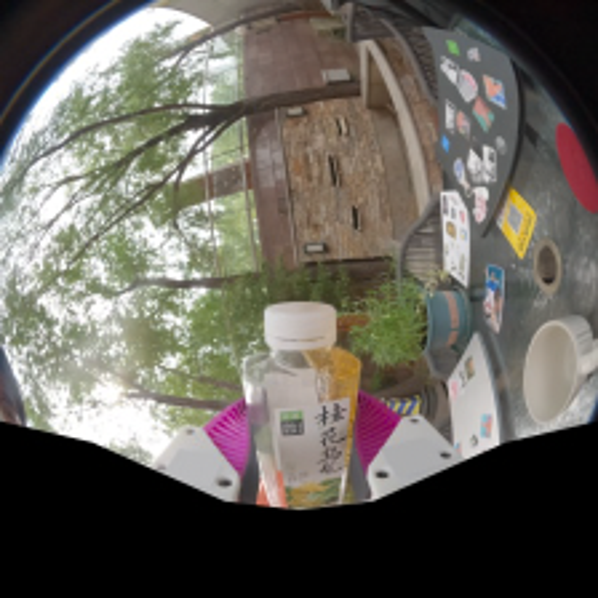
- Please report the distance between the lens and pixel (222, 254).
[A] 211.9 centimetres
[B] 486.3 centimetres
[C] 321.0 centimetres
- C
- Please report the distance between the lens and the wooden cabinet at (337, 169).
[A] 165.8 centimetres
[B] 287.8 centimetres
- B
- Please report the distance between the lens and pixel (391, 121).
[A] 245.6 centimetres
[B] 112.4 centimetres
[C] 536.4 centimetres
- A
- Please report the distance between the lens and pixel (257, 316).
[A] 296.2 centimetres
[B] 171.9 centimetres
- A
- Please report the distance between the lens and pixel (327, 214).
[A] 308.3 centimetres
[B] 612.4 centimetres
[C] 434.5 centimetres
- A
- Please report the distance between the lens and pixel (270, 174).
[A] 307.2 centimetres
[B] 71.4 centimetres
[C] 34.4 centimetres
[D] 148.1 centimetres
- A
